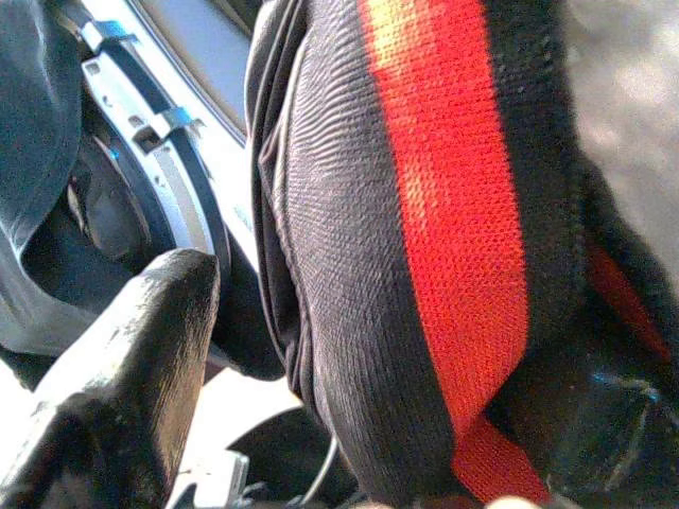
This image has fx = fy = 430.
camera-to-spot at (520, 475) distance (millimetres) ... 69
the spot at (520, 475) ↔ the spot at (514, 426) distance (millimetres) ... 8
the spot at (178, 299) depth (millimetres) ... 74
front-most of the spot at (150, 97), the spot at (436, 362) ... spot at (436, 362)
dist the spot at (436, 362) to the spot at (205, 221) (millimetres) ... 339
the spot at (206, 305) depth value (millimetres) ... 86
measured depth of the spot at (205, 221) (millimetres) ... 369
the spot at (514, 426) depth estimate (millimetres) ... 70
